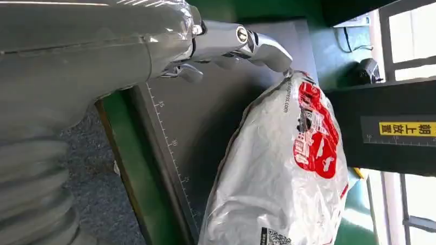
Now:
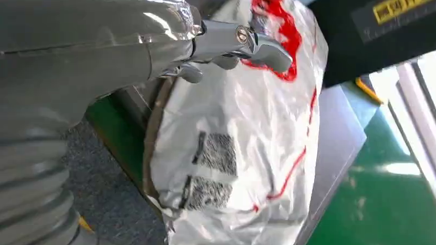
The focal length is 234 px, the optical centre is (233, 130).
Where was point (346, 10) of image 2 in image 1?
[358, 112]
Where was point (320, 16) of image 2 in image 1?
[335, 106]
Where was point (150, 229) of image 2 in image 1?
[114, 225]
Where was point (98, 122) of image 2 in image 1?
[125, 163]
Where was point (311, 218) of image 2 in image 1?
out of view
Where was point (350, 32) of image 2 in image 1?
[355, 130]
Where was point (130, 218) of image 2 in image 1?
[98, 209]
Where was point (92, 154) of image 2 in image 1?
[80, 138]
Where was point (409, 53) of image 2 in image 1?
[396, 167]
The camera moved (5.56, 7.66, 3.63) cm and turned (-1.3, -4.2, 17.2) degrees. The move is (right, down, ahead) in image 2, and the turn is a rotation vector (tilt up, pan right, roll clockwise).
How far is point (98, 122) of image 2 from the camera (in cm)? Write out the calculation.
Same point in image 1: (125, 163)
Lens distortion: small
Without the rotation = (125, 163) rotated by (1.3, 4.2, -17.2) degrees = (158, 184)
Parallax in y = 184 - 122 = 62 px
Pixels from centre = 184 - 130 = 54 px
Depth = (focal length * move down - pixels from centre * move ahead) / parallax = (234 * 7.66 - 54 * 3.63) / 62 = (1792.44 - 196.02) / 62 = 1596.42 / 62 = 25.7 cm
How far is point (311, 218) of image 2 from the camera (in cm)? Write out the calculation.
Same point in image 1: out of view, so can't triangulate
Estimated depth ~ 37.1 cm
